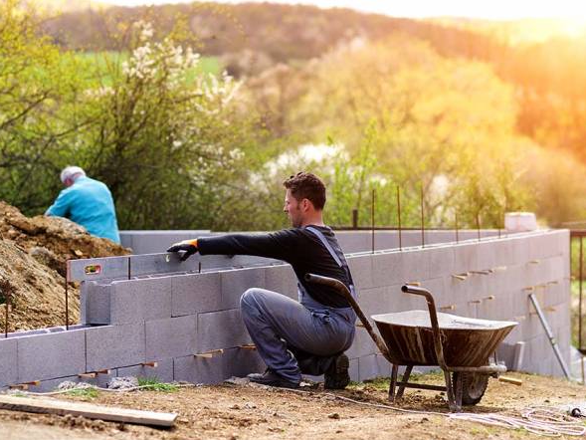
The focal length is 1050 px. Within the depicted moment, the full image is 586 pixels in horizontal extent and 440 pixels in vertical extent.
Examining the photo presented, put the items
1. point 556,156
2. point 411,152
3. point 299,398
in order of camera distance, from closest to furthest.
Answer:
point 299,398, point 411,152, point 556,156

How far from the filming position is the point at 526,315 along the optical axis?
37.4 feet

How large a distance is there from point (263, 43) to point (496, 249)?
57657mm

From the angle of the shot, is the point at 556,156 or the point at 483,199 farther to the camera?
the point at 556,156

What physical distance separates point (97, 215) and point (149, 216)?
201 inches

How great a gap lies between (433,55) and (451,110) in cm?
828

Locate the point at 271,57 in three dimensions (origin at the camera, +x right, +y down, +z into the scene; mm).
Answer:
(-1332, -9898, 64041)

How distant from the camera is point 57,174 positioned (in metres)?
14.1

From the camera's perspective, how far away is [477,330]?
6220 millimetres

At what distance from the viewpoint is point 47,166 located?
1410 cm

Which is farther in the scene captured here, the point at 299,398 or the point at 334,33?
the point at 334,33

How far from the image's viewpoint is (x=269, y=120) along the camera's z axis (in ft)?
56.6

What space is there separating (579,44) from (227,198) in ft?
169

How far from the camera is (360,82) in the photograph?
44.1 metres

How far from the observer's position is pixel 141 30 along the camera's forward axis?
16236 millimetres

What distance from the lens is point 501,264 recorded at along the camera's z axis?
10633mm

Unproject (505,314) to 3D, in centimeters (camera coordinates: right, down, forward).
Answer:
(218, 96, 1077)

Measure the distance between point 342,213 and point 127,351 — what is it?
12.2m

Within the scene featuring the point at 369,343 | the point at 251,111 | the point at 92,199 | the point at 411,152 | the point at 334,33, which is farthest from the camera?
the point at 334,33

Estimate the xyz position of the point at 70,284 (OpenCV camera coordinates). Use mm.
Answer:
(-1745, 502, 8251)

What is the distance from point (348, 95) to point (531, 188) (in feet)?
76.7

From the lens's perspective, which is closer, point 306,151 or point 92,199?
point 92,199

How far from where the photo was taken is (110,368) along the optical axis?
591 cm
